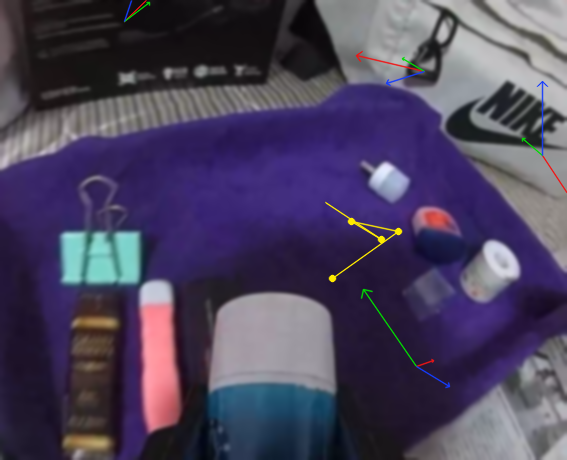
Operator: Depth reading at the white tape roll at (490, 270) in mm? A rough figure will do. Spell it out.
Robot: Two hundred fourteen millimetres
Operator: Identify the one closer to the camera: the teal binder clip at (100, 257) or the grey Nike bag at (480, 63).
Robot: The teal binder clip
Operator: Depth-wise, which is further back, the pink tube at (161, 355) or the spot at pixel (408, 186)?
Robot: The spot at pixel (408, 186)
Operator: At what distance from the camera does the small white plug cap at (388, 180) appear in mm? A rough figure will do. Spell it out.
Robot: Two hundred sixty-one millimetres
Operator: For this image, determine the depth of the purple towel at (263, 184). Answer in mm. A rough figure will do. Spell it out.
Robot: Two hundred fifty-five millimetres
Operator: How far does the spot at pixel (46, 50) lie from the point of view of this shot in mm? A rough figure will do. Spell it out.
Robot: Two hundred thirty-seven millimetres
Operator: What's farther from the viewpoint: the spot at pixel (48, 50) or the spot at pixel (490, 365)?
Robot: The spot at pixel (48, 50)
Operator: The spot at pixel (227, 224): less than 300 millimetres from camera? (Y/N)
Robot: Y
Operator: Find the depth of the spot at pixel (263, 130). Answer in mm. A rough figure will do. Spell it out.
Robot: Two hundred fifty-six millimetres
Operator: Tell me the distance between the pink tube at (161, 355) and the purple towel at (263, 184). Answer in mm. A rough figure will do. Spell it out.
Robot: One hundred thirty-five millimetres
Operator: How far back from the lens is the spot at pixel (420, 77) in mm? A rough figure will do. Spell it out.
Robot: Two hundred ninety-four millimetres
